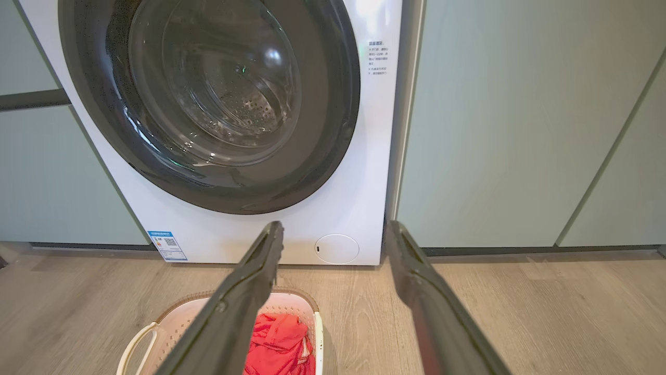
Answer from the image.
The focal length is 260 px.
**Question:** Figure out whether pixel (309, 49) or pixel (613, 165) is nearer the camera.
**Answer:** pixel (309, 49)

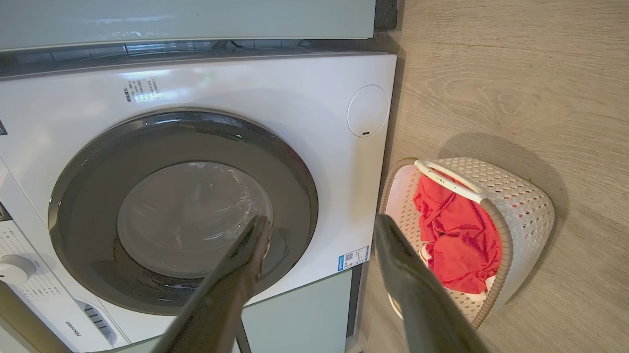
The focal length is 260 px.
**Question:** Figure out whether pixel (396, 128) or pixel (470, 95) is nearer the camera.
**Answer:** pixel (470, 95)

